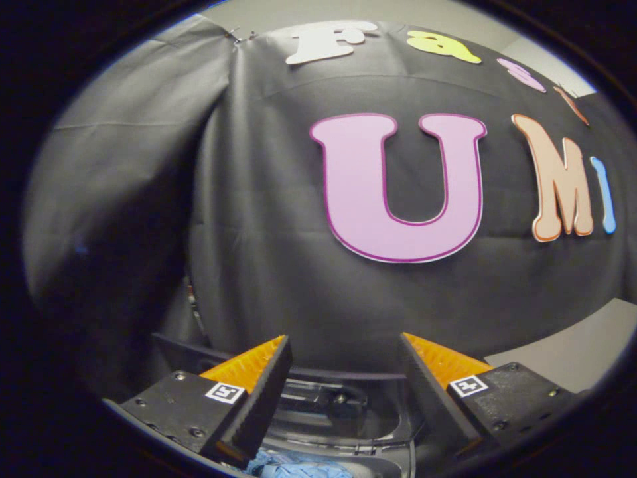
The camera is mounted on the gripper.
Operator: The point at <476, 137> — depth?
Robot: The image puts the point at <476, 137> at a depth of 10.2 inches.
Operator: The point at <361, 142> — depth?
Robot: From the viewpoint of this photo, the point at <361, 142> is 13.0 inches away.
Operator: Find the depth of the point at <432, 282>.
Robot: The distance between the camera and the point at <432, 282> comes out to 12.7 inches.
Operator: Checking: how far is the point at <251, 280> from my camera right now?
Robot: In camera coordinates, the point at <251, 280> has a depth of 15.5 inches.
Operator: If I'm looking through this camera, how far away is the point at <304, 101>?
Robot: From the viewpoint of this photo, the point at <304, 101> is 14.0 inches away.
Operator: From the viewpoint of this shot, is the point at <174, 305> under 23 inches away?
Robot: Yes
Operator: Give me the range from the camera to the point at <431, 155>.
Robot: Relative to the camera, the point at <431, 155> sits at a depth of 11.7 inches.
